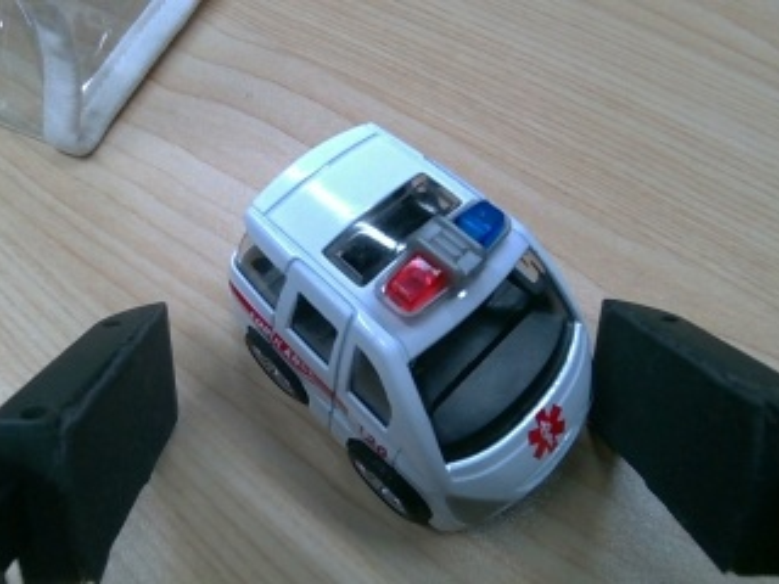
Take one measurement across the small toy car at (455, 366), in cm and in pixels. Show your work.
Real size ≈ 6.1 cm
Opposite edges: (282, 176), (551, 471)
Apparent size = √((551 - 282)² + (471 - 176)²) = 399 px
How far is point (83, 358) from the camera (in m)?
0.07
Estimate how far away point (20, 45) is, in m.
0.15
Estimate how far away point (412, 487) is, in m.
0.08
